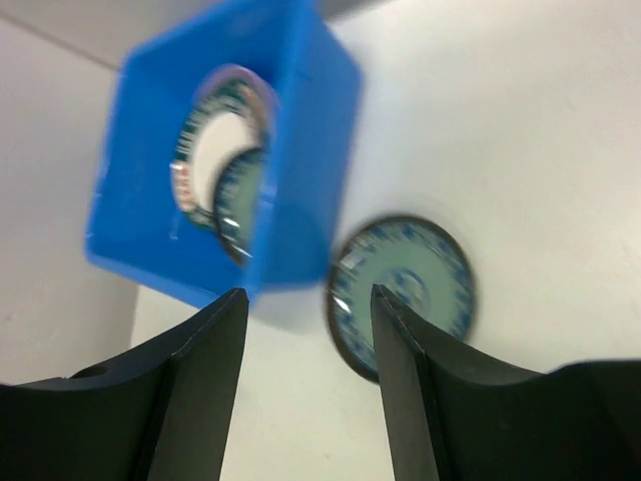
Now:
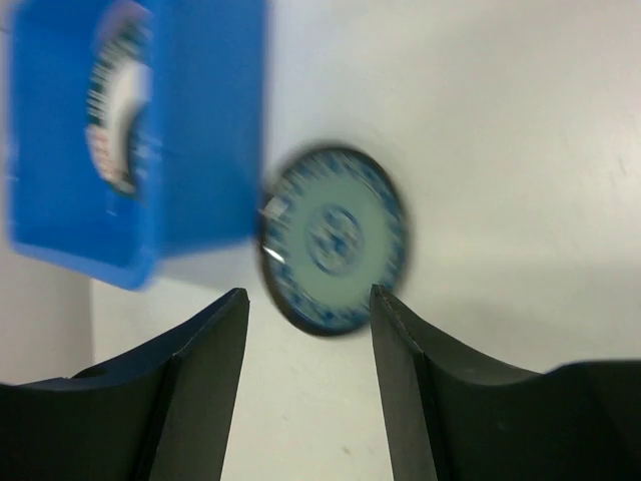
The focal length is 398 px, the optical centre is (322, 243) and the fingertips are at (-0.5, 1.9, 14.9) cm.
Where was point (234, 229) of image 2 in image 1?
[310, 276]
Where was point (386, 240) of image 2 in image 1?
[452, 305]
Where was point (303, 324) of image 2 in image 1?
[361, 369]
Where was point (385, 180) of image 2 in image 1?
[456, 251]
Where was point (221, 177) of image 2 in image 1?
[306, 230]
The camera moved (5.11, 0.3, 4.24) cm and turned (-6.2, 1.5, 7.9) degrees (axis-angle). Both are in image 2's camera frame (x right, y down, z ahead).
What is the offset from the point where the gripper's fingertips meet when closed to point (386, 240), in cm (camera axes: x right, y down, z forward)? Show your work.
Same point in image 1: (452, 305)
Lens distortion: small
Without the rotation = (452, 305) rotated by (6.2, -1.5, -7.9) degrees = (444, 244)
Parallax in x = 444 - 386 = 58 px
Pixels from centre = 444 - 322 = 122 px
Depth = (focal length * move right - pixels from centre * move ahead) / parallax = (398 * 5.11 - 122 * 4.24) / 58 = (2033.78 - 517.28) / 58 = 1516.5 / 58 = 26.1 cm
Right of the camera = (x - centre x) * depth / focal length = (386 - 322) * 26.1 / 398 = 4.2 cm
Down from the camera = (y - centre y) * depth / focal length = (240 - 243) * 26.1 / 398 = -0.2 cm
Offset = (right, down, depth) - fingertips = (4.2, -0.2, 26.1) - (-0.5, 1.9, 14.9) = (4.7, -2.1, 11.2) cm
If I closed now, would that point be between the fingertips? no
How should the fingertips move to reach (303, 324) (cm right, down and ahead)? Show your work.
Same point in image 1: (361, 369)
Lens distortion: small
Without the rotation = (361, 369) rotated by (6.2, -1.5, -7.9) degrees = (363, 317)
Parallax in x = 363 - 303 = 60 px
Pixels from centre = 363 - 322 = 41 px
Depth = (focal length * move right - pixels from centre * move ahead) / parallax = (398 * 5.11 - 41 * 4.24) / 60 = (2033.78 - 173.84) / 60 = 1859.94 / 60 = 31.0 cm
Right of the camera = (x - centre x) * depth / focal length = (303 - 322) * 31.0 / 398 = -1.5 cm
Down from the camera = (y - centre y) * depth / focal length = (324 - 243) * 31.0 / 398 = 6.3 cm
Offset = (right, down, depth) - fingertips = (-1.5, 6.3, 31.0) - (-0.5, 1.9, 14.9) = (-1.0, 4.4, 16.1) cm
If I closed now, would that point be between the fingertips? no
